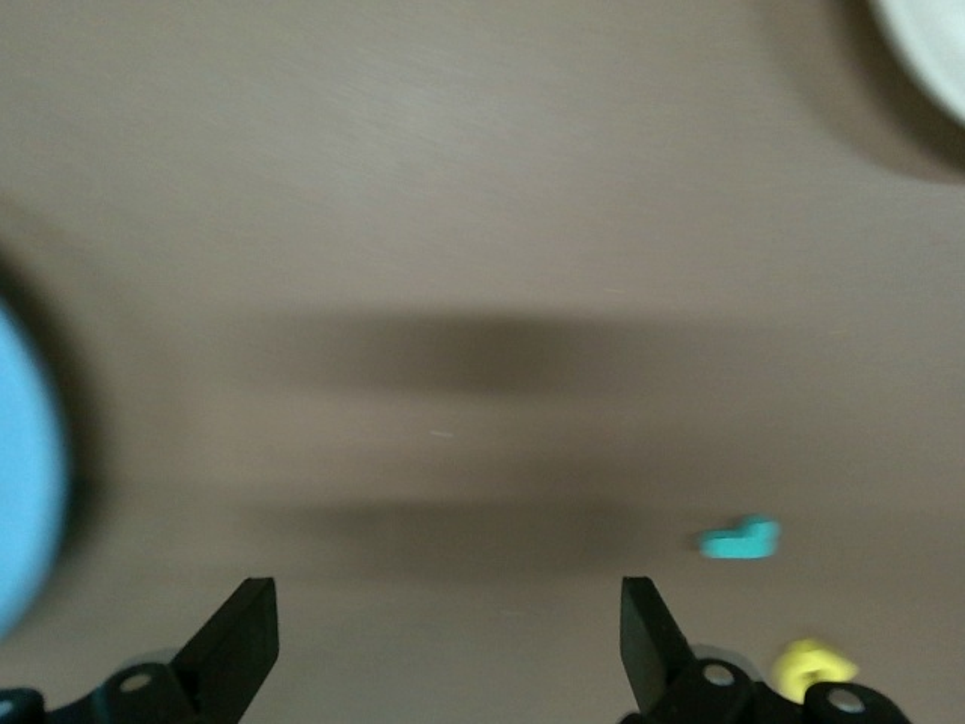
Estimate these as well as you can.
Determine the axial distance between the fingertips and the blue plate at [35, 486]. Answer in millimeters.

47 millimeters.

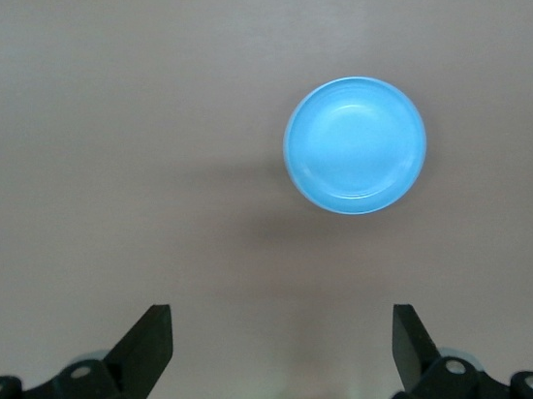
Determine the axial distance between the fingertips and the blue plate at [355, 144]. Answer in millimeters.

392 millimeters.

